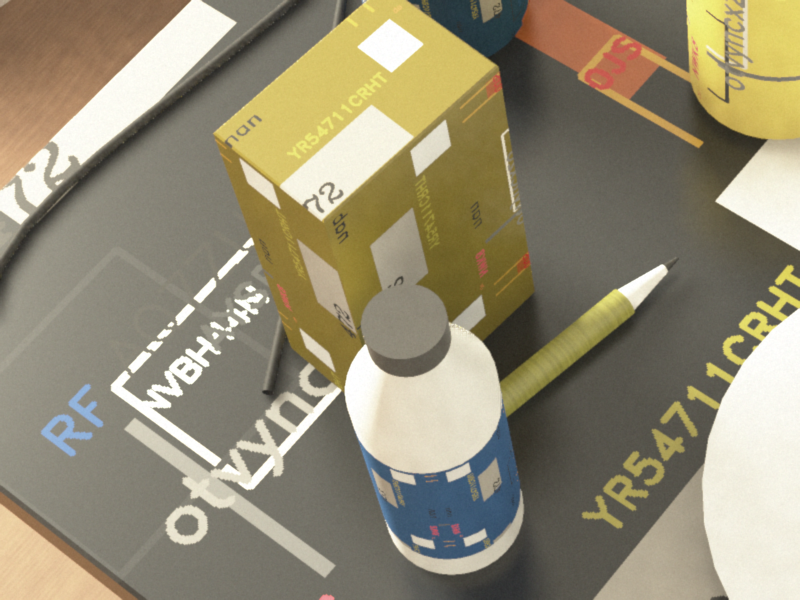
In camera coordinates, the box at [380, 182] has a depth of 30.4 inches.
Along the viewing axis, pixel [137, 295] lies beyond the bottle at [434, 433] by 7.3 inches.
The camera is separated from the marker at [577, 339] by 35.2 inches.
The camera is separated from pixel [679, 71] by 38.2 inches.
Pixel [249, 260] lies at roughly 37.4 inches from the camera.
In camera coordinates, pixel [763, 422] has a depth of 33.9 inches.
